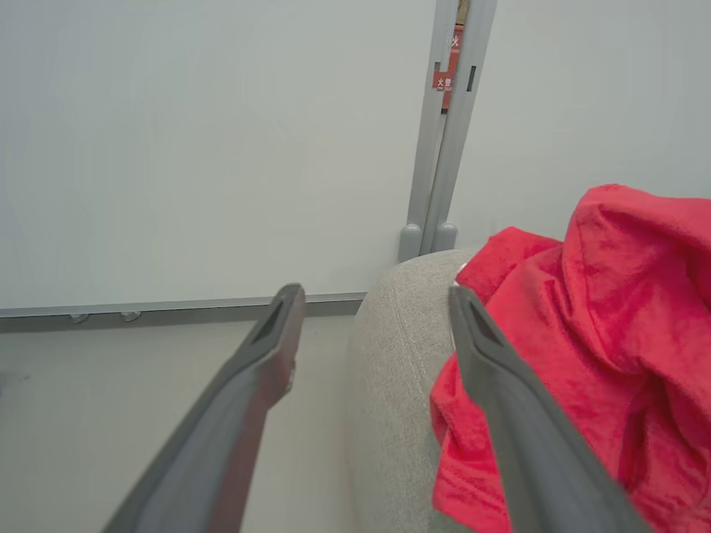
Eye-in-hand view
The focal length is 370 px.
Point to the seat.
(392,356)
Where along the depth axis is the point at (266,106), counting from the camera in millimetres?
520 millimeters.
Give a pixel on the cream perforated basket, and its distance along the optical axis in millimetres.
Not in the image.
